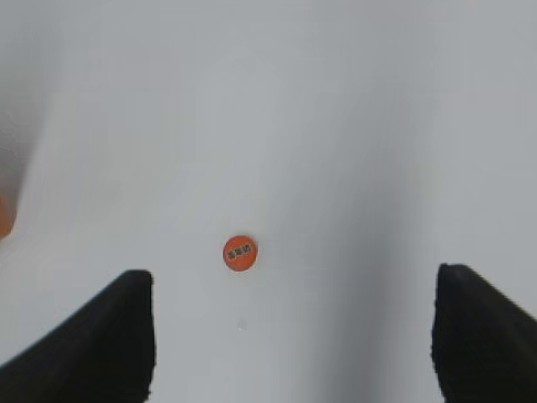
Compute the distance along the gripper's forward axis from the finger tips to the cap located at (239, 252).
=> I'd say 30.3 cm.
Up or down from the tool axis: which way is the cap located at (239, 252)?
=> You'd move down.
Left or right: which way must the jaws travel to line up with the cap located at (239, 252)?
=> Left, no doubt.
